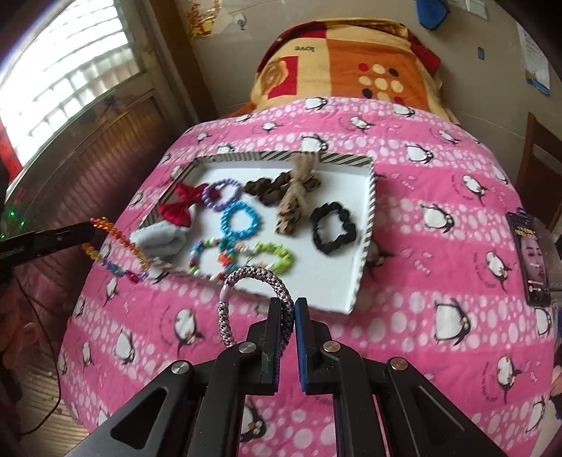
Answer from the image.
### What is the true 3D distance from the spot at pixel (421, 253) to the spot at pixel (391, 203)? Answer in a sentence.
The segment joining the spot at pixel (421, 253) and the spot at pixel (391, 203) has a length of 8.4 cm.

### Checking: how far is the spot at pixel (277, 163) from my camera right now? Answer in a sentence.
Measured from the camera, the spot at pixel (277, 163) is 34.0 cm away.

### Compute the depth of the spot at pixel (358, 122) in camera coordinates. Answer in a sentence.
Measured from the camera, the spot at pixel (358, 122) is 35.9 cm away.

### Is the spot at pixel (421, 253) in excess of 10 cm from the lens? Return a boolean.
true

